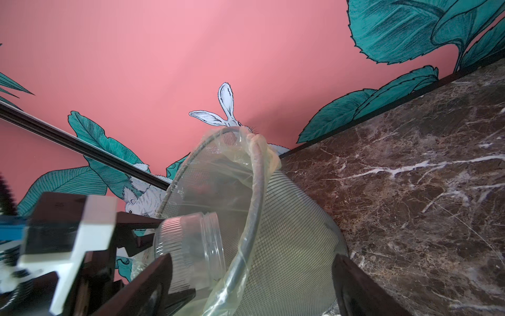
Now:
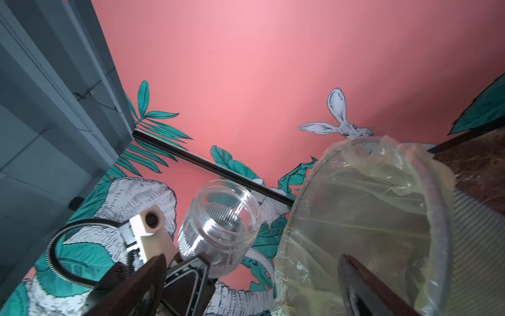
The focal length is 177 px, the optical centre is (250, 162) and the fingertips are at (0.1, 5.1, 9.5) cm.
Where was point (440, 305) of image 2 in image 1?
[246, 255]
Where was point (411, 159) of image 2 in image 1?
[252, 144]
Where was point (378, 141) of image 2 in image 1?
[238, 130]
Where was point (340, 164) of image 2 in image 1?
[214, 151]
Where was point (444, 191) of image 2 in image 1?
[266, 170]
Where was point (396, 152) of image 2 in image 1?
[246, 139]
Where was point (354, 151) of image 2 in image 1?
[223, 138]
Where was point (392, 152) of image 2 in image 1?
[245, 140]
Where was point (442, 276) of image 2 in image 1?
[250, 233]
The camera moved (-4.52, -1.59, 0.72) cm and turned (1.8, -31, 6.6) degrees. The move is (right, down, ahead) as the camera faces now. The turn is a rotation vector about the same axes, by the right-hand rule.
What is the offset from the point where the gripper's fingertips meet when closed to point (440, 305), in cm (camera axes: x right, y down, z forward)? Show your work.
In image 1: (246, 255)
Lens distortion: small
With the camera's turn undone = (246, 255) rotated by (-1.8, 31, -6.6) degrees = (366, 273)
Shift in x = 366 − 440 = -74 px
Pixels from centre = 366 − 250 = 116 px
Depth = (focal length × move right − pixels from centre × move ahead) ÷ shift = (177 × (-4.52) − 116 × 0.72) ÷ (-74) = (-800.04 − 83.52) ÷ (-74) = -883.56 ÷ (-74) = 11.9 cm
Right of the camera ≈ 12.9 cm
Down from the camera ≈ 9.0 cm
Offset = (right, down, depth) − fingertips = (12.9, 9.0, 11.9) − (0.1, 5.1, 9.5) = (12.8, 3.9, 2.4) cm
Between the fingers? no
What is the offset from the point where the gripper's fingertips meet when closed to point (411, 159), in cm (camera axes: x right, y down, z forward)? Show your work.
In image 1: (252, 144)
Lens distortion: small
With the camera's turn undone = (252, 144) rotated by (-1.8, 31, -6.6) degrees = (356, 141)
Shift in x = 356 − 411 = -55 px
Pixels from centre = 356 − 250 = 106 px
Depth = (focal length × move right − pixels from centre × move ahead) ÷ shift = (177 × (-4.52) − 106 × 0.72) ÷ (-55) = (-800.04 − 76.32) ÷ (-55) = -876.36 ÷ (-55) = 15.9 cm
Right of the camera = (x − centre x) × depth ÷ focal length = (411 − 250) × 15.9 ÷ 177 = 14.5 cm
Down from the camera = (y − centre y) × depth ÷ focal length = (159 − 162) × 15.9 ÷ 177 = -0.3 cm
Offset = (right, down, depth) − fingertips = (14.5, -0.3, 15.9) − (0.1, 5.1, 9.5) = (14.4, -5.4, 6.4) cm
Between the fingers? no
